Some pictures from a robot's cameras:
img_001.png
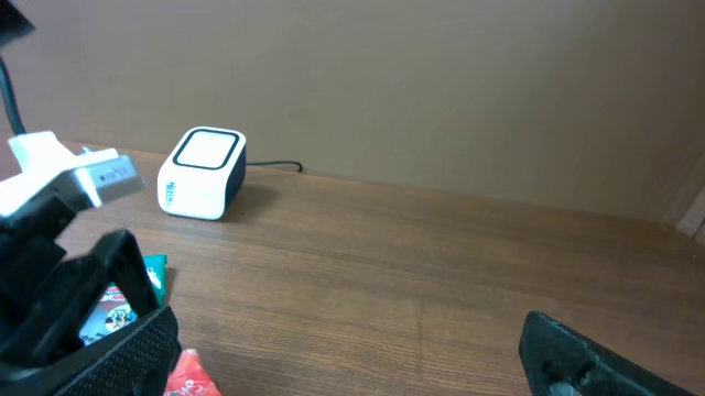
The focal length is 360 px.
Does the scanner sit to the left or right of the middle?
Left
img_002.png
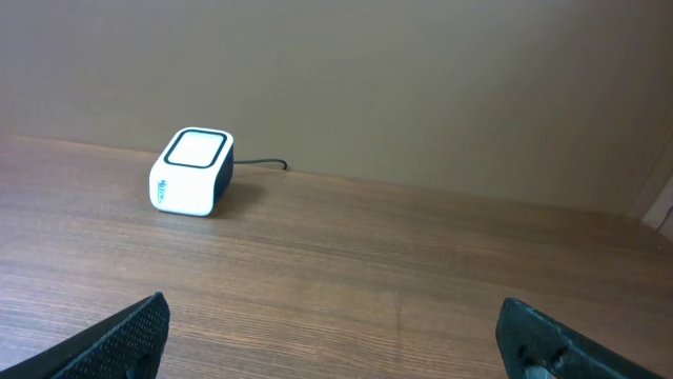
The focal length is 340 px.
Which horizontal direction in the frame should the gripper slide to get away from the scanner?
Right
